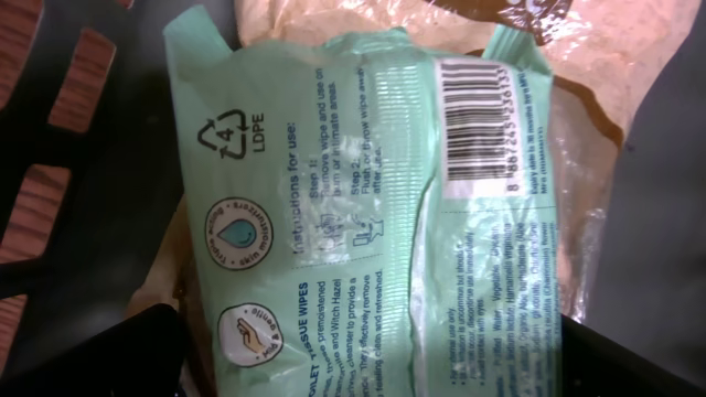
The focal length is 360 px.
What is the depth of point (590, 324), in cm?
13.5
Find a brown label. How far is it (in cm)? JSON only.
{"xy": [533, 15], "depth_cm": 11.1}
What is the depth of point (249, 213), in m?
0.06
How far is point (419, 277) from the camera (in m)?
0.07
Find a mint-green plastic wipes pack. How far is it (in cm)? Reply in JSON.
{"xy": [366, 161], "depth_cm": 6.6}
